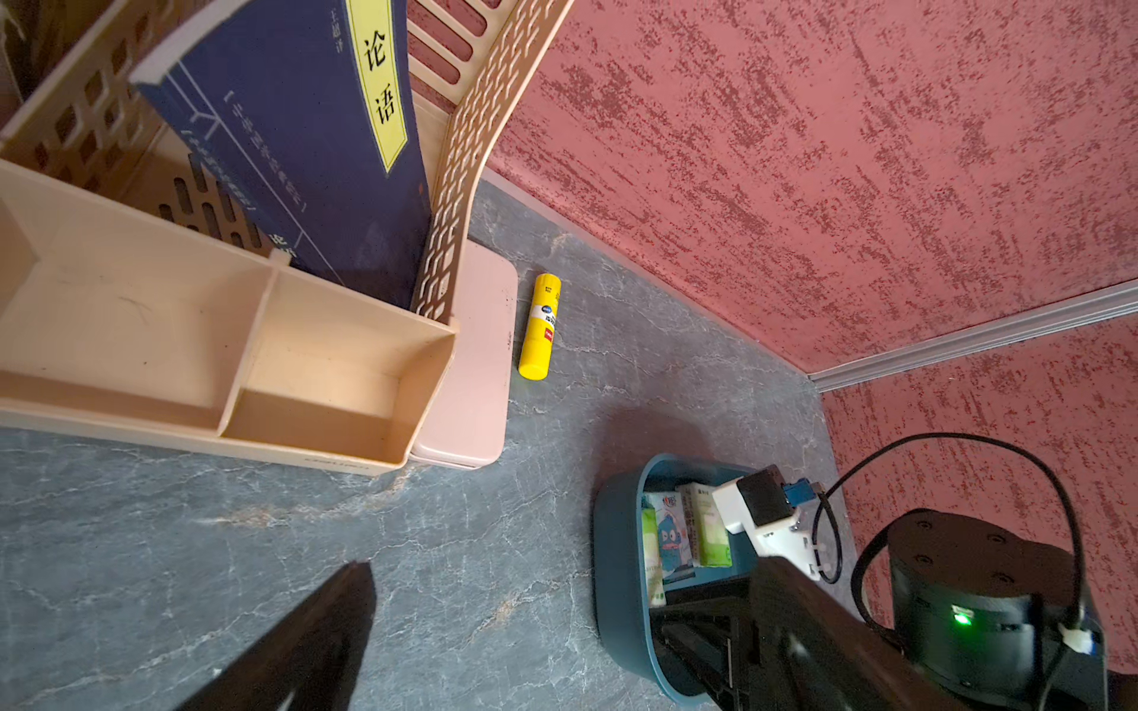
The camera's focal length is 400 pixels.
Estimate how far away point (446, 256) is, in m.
0.256
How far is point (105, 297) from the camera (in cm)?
17.5
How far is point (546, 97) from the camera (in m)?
0.369
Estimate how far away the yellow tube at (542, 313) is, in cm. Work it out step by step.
Physical size ≈ 9.8 cm
Edge pixels: (531, 379), (549, 274)
Apparent size = sqrt((549 - 531)^2 + (379 - 274)^2) = 107 px
Distance from the camera = focal length * physical size / apparent size = 400 * 9.8 / 107 = 36.6 cm
